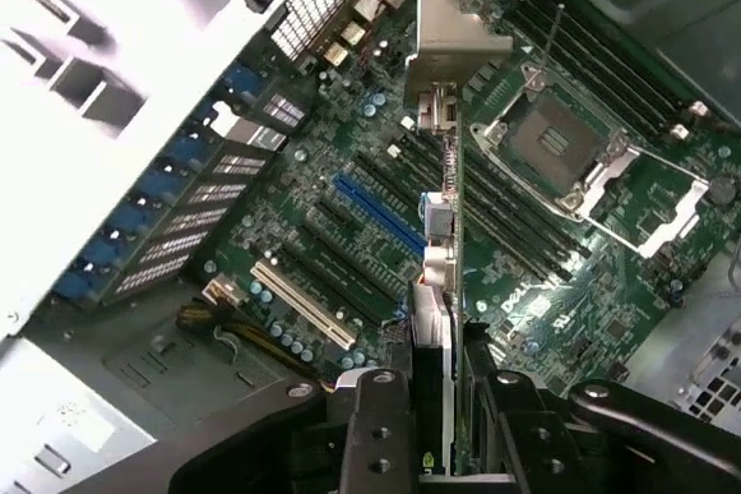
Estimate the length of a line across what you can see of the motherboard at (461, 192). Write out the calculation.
Real size ≈ 30.1 cm
Endpoints: (309, 70), (644, 339)
Apparent size = √((644 - 309)² + (339 - 70)²) = 430 px
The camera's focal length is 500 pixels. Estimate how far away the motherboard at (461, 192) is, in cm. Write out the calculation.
Depth = focal length · real size / apparent size = 500 · 30.1 / 430 = 35.0 cm
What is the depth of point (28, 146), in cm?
36.1
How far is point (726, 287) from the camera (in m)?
0.365
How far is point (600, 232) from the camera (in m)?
0.353
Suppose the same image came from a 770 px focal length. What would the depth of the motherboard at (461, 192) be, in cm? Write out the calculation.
Depth = focal length · real size / apparent size = 770 · 30.1 / 430 = 53.9 cm
